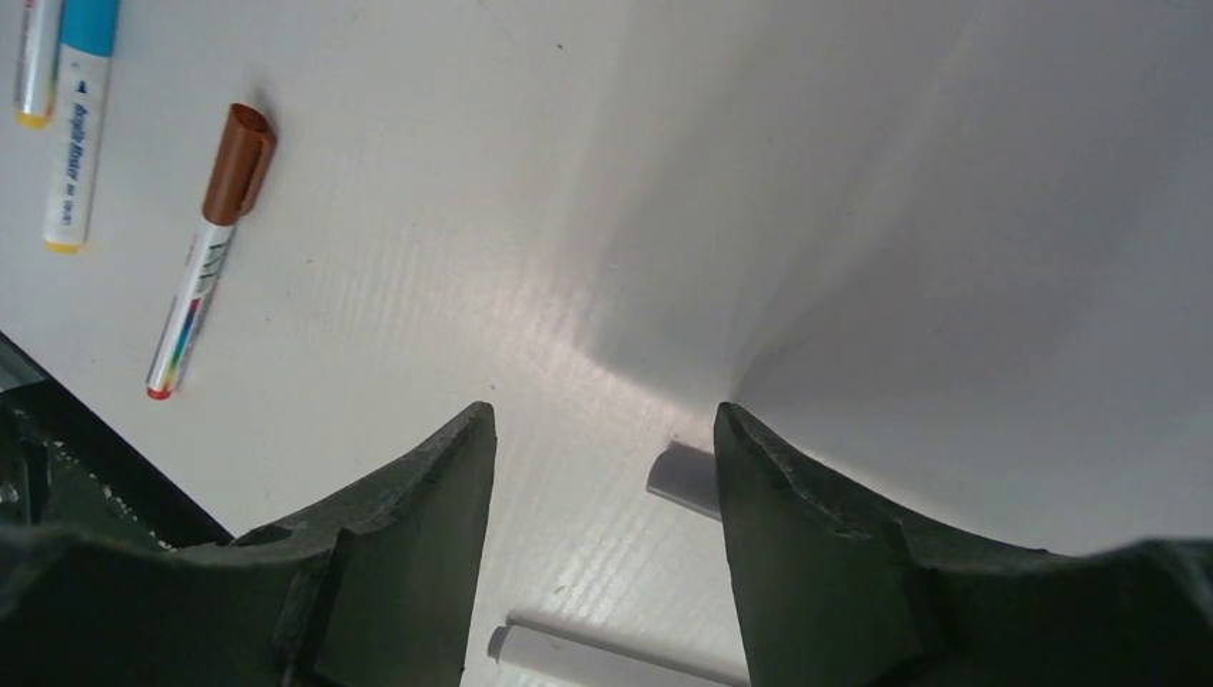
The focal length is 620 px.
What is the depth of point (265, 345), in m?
0.230
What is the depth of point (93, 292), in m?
0.272
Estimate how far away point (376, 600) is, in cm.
7.2
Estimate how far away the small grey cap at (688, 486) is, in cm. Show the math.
Real size ≈ 1.6 cm
Endpoints: (680, 506), (703, 452)
Apparent size = √((703 - 680)² + (506 - 452)²) = 59 px
Distance from the camera = focal length × real size / apparent size = 620 × 1.6 / 59 = 16.8 cm
